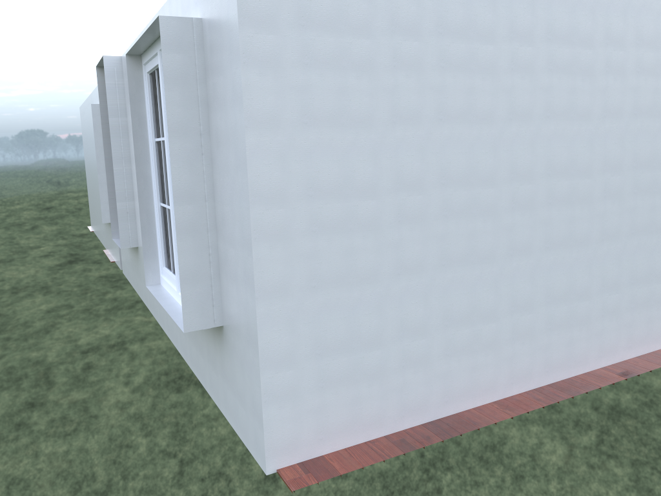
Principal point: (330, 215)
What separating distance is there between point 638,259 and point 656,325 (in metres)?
0.66

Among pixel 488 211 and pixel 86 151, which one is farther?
pixel 86 151

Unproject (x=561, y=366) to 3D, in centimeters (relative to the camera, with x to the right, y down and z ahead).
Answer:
(174, 114, 432)

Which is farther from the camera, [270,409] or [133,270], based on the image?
[133,270]

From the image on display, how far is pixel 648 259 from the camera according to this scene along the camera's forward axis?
4.67 metres

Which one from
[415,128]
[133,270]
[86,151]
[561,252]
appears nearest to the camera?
[415,128]

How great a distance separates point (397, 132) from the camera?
3467mm

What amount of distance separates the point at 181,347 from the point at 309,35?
328 cm

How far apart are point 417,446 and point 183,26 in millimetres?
2946

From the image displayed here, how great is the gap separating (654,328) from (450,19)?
3172 mm

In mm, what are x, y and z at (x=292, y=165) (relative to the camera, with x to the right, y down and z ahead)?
(-210, -283, 3177)

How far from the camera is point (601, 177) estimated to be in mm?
4327

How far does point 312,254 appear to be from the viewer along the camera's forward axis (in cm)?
328

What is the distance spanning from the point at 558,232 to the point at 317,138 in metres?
2.05

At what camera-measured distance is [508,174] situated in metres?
3.90

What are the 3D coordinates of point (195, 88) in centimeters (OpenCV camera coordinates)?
(-85, -80, 359)

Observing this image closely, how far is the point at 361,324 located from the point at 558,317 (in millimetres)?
1693

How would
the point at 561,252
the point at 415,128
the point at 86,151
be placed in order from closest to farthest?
the point at 415,128 → the point at 561,252 → the point at 86,151

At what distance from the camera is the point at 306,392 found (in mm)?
3352

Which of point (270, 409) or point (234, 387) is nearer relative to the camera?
point (270, 409)

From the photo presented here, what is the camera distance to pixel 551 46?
3.97 metres

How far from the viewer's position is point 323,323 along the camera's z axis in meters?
3.36

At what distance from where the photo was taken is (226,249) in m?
3.58
